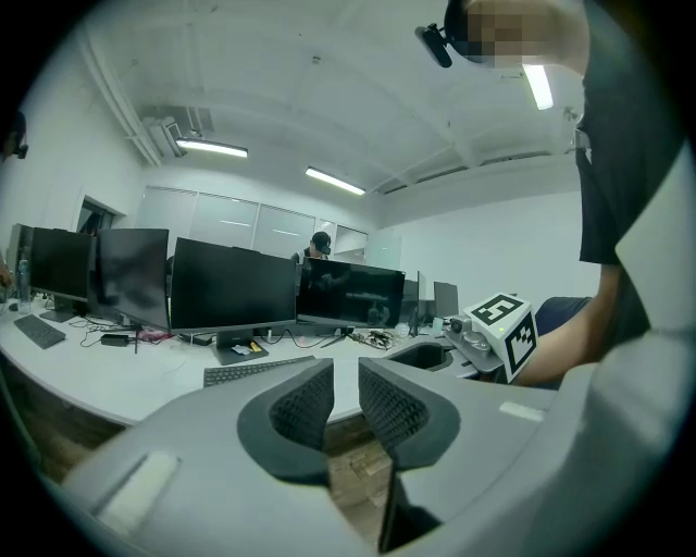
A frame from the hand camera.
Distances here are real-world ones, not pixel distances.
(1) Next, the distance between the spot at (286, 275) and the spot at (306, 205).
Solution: The real-world distance between the spot at (286, 275) and the spot at (306, 205) is approximately 2993 mm.
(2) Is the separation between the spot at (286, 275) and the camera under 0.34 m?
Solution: no
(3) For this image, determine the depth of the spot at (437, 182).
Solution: In this image, the depth of the spot at (437, 182) is roughly 2891 mm.
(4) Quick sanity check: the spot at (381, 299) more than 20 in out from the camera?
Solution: yes
